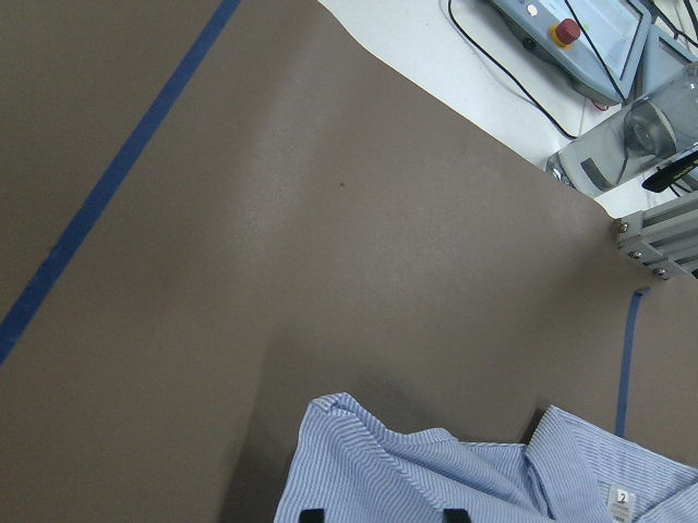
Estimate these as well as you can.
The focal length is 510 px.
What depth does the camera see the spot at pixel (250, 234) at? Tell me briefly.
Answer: Approximately 30.4 cm.
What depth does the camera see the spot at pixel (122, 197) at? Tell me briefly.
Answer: Approximately 27.7 cm.
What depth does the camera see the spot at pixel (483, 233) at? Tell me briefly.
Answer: Approximately 38.7 cm.
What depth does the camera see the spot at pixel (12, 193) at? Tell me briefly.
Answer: Approximately 25.4 cm.
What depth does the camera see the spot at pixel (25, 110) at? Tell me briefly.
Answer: Approximately 26.8 cm.
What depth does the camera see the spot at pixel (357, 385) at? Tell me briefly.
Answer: Approximately 30.7 cm.
